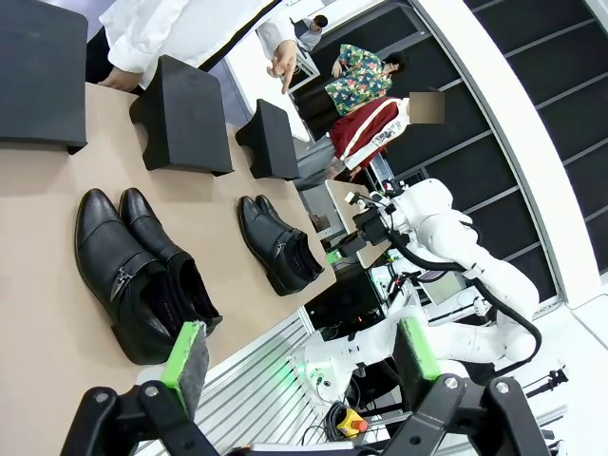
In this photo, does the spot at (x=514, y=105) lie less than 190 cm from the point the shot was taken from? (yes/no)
No
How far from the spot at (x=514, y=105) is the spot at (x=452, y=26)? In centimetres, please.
138.4 cm
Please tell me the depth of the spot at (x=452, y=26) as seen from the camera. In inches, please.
151.1 in
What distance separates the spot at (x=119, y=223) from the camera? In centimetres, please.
45.7 cm
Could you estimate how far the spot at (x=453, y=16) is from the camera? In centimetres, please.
379.5 cm
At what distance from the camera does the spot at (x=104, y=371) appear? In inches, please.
14.9 in
